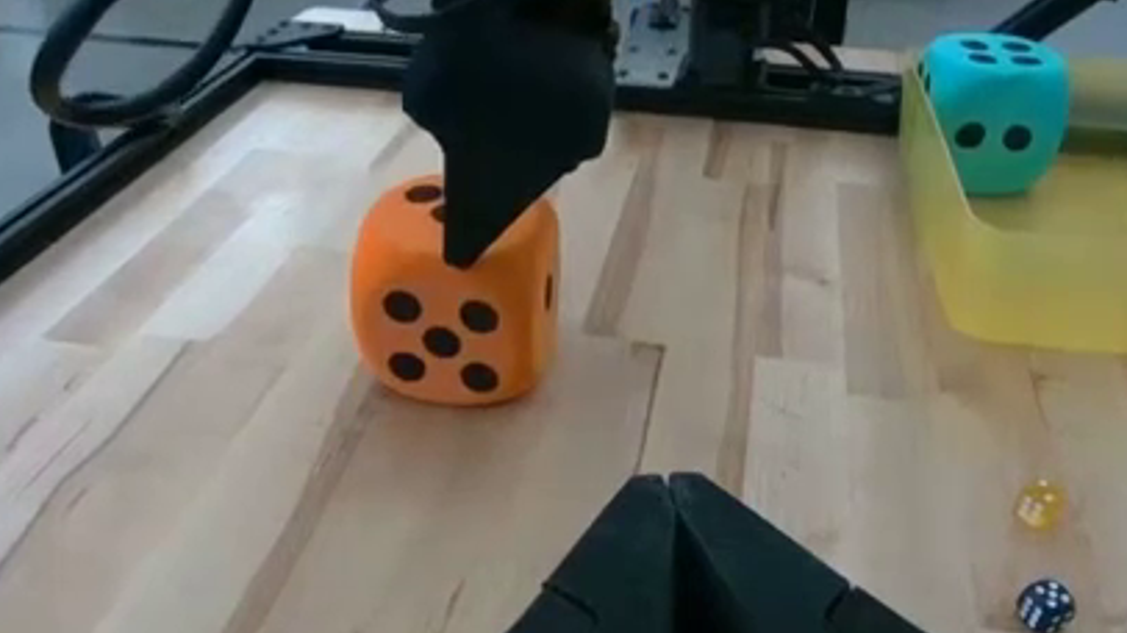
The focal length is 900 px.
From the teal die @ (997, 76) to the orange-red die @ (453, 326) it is 363 mm.
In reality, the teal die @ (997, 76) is 76 mm wide.
